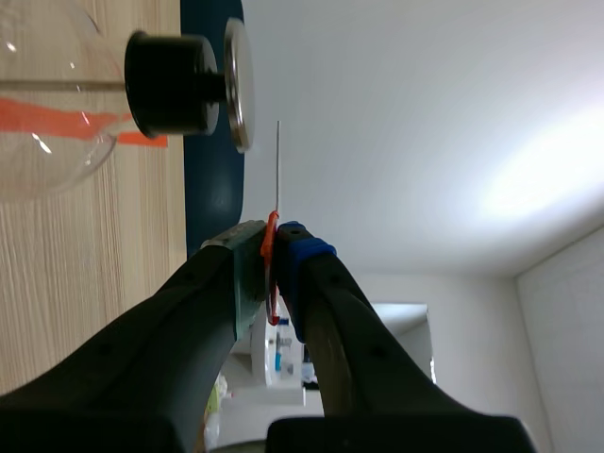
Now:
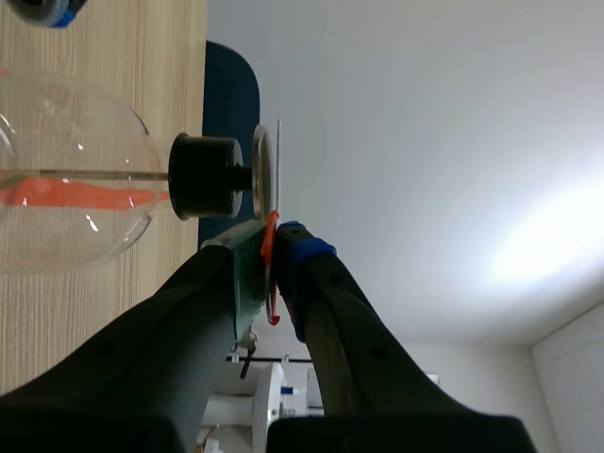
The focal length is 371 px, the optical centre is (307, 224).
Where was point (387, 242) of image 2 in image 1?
[381, 176]
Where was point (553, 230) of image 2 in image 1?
[549, 164]
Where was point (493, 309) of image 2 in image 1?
[482, 242]
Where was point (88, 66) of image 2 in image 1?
out of view
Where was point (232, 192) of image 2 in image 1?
[205, 106]
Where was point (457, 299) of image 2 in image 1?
[448, 233]
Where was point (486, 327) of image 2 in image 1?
[475, 259]
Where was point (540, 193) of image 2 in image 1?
[539, 125]
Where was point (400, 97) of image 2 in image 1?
[399, 17]
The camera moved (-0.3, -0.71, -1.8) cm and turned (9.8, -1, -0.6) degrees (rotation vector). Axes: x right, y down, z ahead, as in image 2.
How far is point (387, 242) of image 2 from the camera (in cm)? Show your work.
In image 1: (381, 176)
Lens distortion: small
With the camera's turn undone = (381, 176) rotated by (-9.8, 1, 0.6) degrees = (387, 240)
Disparity in y = 240 - 242 = -2 px, too small to triangulate
Depth by eye ≈ 170.9 cm
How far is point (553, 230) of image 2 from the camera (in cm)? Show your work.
In image 1: (549, 164)
Lens distortion: small
With the camera's turn undone = (549, 164) rotated by (-9.8, 1, 0.6) degrees = (556, 230)
Disparity in x = 556 - 553 = 3 px, too small to triangulate
Depth by eye ≈ 159.5 cm
